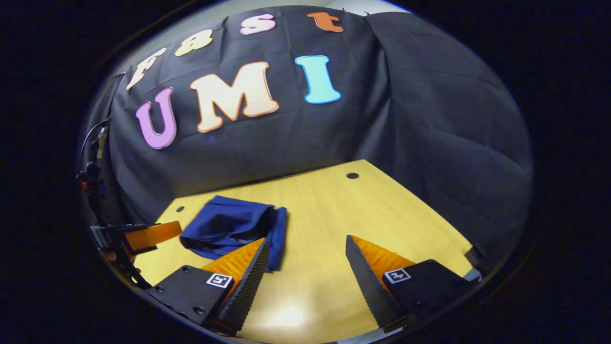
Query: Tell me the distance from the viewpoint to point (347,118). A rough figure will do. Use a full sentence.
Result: In this image, the depth of point (347,118) is roughly 0.54 meters.
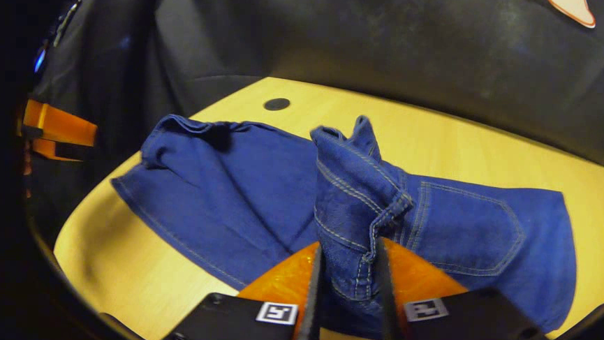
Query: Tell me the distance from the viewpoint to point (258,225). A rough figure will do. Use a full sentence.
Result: In this image, the depth of point (258,225) is roughly 0.20 meters.
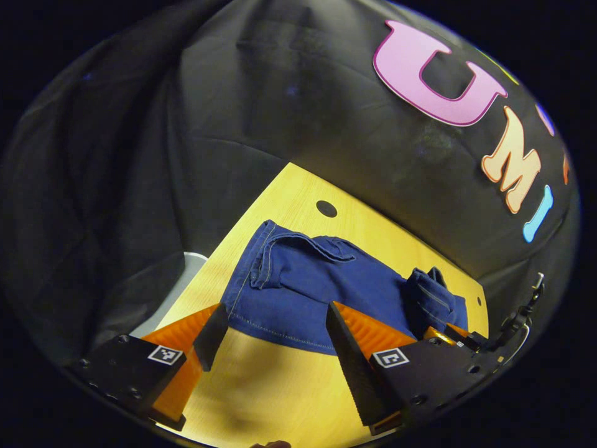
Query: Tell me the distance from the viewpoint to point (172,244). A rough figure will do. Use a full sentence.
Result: In this image, the depth of point (172,244) is roughly 0.67 meters.
